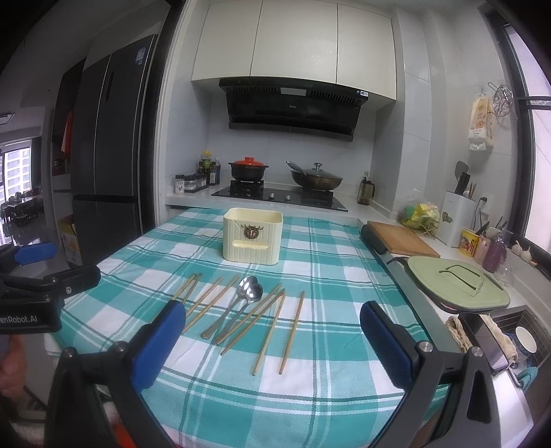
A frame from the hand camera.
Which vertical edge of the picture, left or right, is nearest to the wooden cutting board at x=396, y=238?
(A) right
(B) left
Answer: (A) right
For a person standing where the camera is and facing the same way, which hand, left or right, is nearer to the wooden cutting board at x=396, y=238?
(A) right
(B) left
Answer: (A) right
